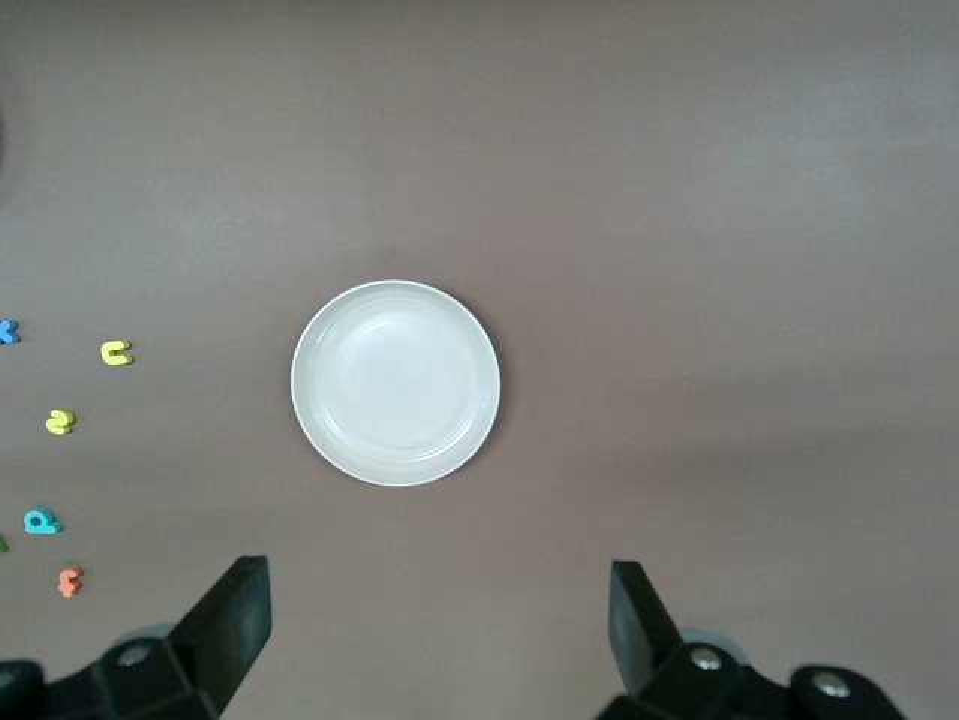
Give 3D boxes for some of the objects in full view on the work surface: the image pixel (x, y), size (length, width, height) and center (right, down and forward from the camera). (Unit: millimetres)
white plate: [396, 383]; [194, 194, 19]; [-80, 23, 565] mm

